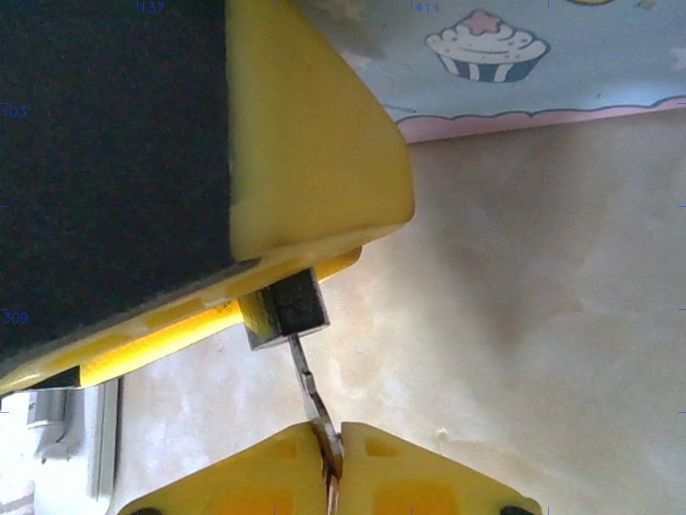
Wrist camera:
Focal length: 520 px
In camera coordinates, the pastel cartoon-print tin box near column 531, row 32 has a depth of 70 mm.
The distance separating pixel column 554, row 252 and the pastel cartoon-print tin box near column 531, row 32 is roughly 41 mm.
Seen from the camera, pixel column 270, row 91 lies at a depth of 58 mm.
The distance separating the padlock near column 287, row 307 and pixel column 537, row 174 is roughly 57 mm.
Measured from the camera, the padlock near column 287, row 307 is 75 mm away.
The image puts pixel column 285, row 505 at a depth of 67 mm.
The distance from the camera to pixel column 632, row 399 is 82 mm.
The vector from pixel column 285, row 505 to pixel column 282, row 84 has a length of 53 mm.
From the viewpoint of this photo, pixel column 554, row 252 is 96 mm away.
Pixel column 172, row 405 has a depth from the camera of 182 mm.
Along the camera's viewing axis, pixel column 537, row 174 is 101 mm out.
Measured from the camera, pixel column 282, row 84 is 60 mm away.
